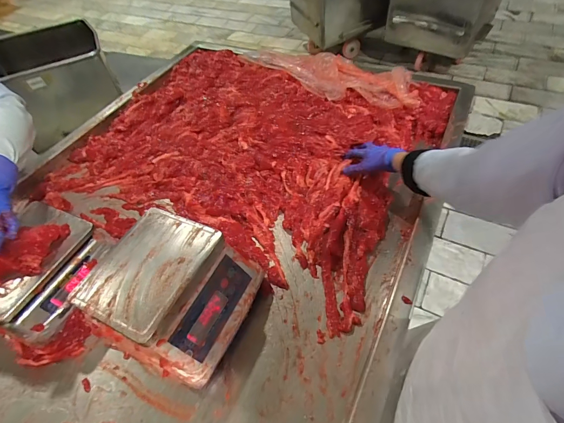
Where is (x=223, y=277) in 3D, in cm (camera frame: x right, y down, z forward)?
(-10.2, 11.5, 53.6)

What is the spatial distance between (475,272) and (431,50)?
5.077ft

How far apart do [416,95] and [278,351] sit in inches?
29.98

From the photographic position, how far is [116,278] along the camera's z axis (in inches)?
19.64

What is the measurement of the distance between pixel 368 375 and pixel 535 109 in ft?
7.634

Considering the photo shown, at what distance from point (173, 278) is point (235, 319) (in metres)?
0.137

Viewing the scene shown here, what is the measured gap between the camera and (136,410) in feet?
1.649

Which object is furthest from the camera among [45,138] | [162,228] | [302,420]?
[45,138]

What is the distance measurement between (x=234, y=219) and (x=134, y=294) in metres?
0.285

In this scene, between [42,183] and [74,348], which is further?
[42,183]

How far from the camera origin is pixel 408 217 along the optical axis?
0.674 meters

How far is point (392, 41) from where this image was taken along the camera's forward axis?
218.8cm

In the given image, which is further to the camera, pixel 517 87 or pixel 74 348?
pixel 517 87

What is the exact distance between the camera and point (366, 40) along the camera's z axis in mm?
2389

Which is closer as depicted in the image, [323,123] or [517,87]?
[323,123]

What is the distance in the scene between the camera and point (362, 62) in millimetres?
2489

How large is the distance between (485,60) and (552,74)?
427mm

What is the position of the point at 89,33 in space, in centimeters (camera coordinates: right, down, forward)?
(-129.7, -120.2, 207.1)

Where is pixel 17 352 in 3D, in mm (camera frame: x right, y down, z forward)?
(-505, 269, 587)

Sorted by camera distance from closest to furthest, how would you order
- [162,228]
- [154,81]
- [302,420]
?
[302,420] < [162,228] < [154,81]

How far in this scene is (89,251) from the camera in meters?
0.631

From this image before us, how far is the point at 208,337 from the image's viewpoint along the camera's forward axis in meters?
0.506

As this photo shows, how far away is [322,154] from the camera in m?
0.785
